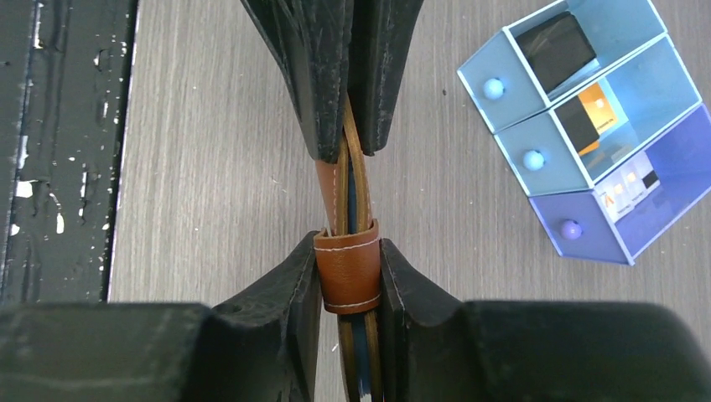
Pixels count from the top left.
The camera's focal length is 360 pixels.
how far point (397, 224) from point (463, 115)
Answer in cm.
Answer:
12.9 centimeters
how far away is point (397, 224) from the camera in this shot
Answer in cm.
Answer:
33.1 centimeters
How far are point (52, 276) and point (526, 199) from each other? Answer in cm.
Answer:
41.2 centimeters
